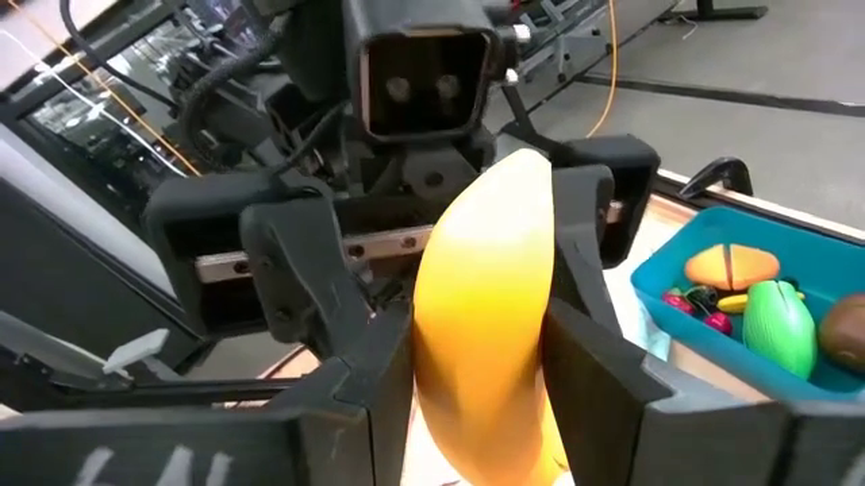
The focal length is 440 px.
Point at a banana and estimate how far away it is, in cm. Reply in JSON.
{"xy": [483, 317], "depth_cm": 8.5}
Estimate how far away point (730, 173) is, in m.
0.523
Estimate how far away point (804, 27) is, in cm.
219.8
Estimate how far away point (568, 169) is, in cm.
15.8
